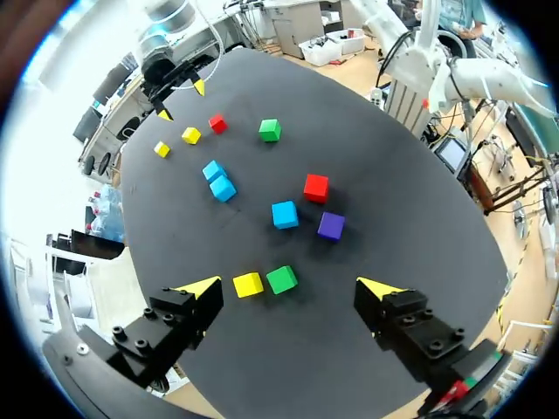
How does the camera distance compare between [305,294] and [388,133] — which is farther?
[388,133]

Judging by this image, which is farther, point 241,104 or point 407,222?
point 241,104

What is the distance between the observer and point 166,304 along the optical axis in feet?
0.20

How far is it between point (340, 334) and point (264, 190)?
0.26m

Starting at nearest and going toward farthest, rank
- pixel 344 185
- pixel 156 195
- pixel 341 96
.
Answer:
pixel 344 185, pixel 341 96, pixel 156 195

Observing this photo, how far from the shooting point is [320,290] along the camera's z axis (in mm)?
244

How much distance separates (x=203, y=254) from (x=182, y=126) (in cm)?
38.2

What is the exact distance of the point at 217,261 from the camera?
11.39 inches

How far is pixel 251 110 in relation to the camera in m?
0.37

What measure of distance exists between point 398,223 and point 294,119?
272 mm

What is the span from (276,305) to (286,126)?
322 mm

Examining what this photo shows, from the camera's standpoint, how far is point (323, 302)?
238mm

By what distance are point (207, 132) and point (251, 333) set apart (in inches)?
17.13

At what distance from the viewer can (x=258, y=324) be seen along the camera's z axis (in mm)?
247

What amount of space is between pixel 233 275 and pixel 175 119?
51.5cm

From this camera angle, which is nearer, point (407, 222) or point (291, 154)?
point (407, 222)

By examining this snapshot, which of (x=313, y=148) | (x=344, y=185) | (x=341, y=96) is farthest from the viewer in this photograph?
(x=341, y=96)

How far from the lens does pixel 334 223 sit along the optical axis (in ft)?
0.77

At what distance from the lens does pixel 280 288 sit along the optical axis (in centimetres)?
22.9

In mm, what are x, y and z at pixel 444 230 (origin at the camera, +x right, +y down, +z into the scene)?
(255, 27, 219)

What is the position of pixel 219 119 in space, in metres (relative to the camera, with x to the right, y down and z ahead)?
(-0.148, -0.205, 0.342)

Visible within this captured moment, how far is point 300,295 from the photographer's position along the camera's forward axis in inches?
9.78

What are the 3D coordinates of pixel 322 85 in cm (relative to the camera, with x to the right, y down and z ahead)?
(8.1, -29.7, 34.8)
